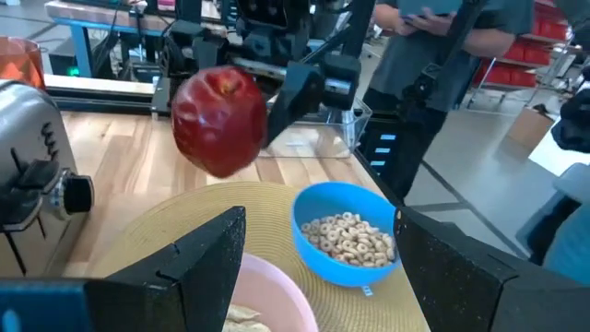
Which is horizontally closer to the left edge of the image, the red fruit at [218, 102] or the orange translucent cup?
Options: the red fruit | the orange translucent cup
the orange translucent cup
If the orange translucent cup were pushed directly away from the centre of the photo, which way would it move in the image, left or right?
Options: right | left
left
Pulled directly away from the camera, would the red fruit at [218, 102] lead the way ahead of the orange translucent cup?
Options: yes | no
no
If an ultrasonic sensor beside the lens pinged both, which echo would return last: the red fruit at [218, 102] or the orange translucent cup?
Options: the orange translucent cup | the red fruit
the orange translucent cup
